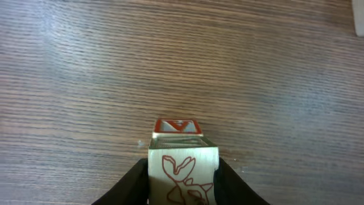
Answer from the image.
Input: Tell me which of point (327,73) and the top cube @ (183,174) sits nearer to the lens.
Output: top cube @ (183,174)
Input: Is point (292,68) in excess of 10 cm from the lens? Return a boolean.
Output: True
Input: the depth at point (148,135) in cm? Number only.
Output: 14.0
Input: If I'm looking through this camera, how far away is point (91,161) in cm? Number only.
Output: 14.1
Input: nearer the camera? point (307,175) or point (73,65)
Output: point (73,65)
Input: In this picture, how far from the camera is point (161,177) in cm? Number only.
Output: 8.2
